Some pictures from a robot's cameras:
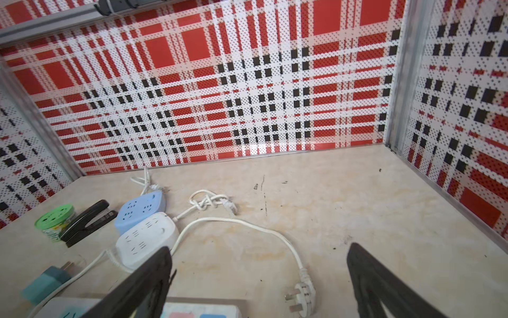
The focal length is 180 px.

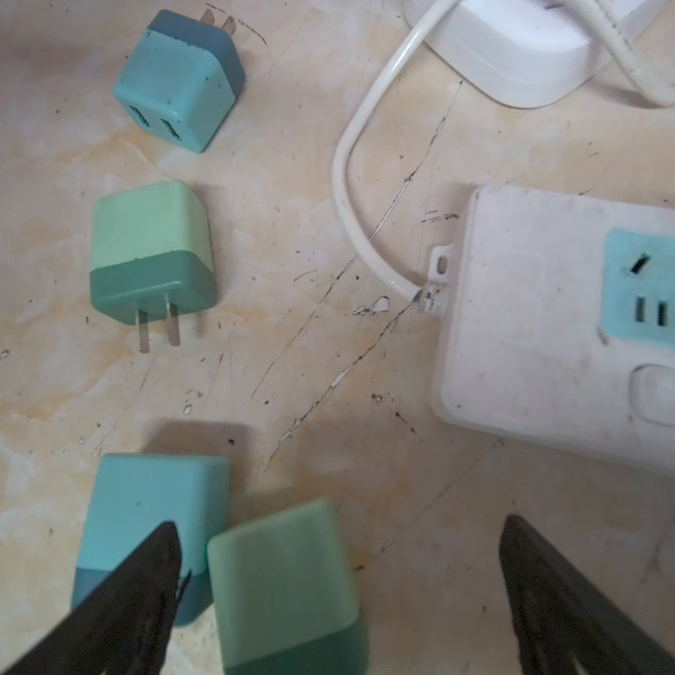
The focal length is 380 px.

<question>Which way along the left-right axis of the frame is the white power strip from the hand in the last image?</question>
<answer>Right</answer>
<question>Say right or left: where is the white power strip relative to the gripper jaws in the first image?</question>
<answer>Left</answer>
